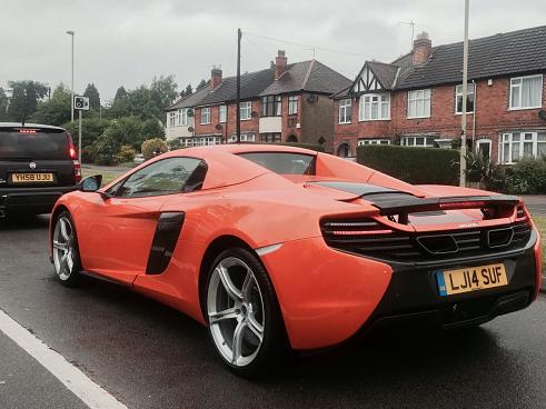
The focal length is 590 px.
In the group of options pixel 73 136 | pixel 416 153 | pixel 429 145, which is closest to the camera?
pixel 416 153

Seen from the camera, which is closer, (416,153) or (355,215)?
(355,215)

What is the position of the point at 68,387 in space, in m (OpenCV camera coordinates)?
(-1.12, 1.01, 3.30)

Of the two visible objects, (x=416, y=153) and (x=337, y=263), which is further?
(x=416, y=153)

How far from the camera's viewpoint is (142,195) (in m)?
4.77

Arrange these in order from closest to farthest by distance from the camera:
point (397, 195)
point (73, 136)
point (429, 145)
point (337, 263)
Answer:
point (337, 263)
point (397, 195)
point (429, 145)
point (73, 136)

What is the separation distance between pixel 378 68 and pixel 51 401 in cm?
3514

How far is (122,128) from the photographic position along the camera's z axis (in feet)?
168

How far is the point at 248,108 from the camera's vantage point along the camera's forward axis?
166 feet

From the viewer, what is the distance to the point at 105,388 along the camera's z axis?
10.8ft

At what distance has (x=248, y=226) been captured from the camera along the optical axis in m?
3.37

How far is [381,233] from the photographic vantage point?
306 cm

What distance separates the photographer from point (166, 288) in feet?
13.5

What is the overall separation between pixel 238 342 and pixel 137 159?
46.7m

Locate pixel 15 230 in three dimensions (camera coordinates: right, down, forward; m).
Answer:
(-4.17, 0.42, 9.72)

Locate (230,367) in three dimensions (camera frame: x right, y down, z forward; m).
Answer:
(-0.25, 0.96, 3.48)

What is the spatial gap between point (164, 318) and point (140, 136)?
49903mm

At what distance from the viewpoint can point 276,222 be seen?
10.6 feet

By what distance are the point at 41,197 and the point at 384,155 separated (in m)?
17.9

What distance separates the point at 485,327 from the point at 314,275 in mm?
2015

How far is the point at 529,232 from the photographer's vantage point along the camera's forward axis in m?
3.78

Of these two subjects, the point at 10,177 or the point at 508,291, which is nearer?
the point at 508,291

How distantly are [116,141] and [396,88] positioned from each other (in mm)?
26168
